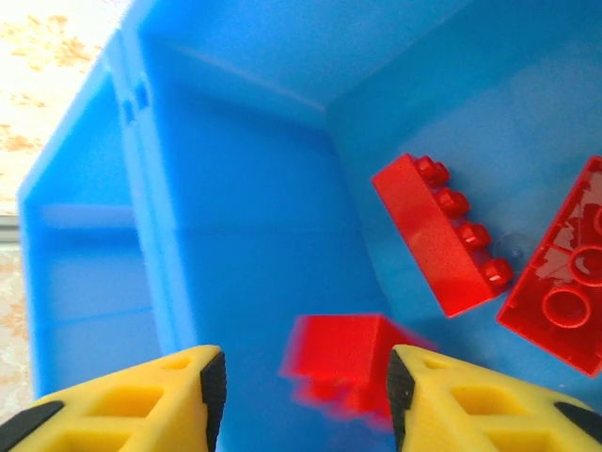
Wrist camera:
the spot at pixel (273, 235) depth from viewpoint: 143 mm.
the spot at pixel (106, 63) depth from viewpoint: 144 mm.
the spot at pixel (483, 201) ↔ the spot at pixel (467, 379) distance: 105 mm.
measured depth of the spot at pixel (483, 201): 157 mm.
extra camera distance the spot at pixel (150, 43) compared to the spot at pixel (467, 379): 62 mm.
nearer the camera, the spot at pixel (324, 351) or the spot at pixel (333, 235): The spot at pixel (324, 351).
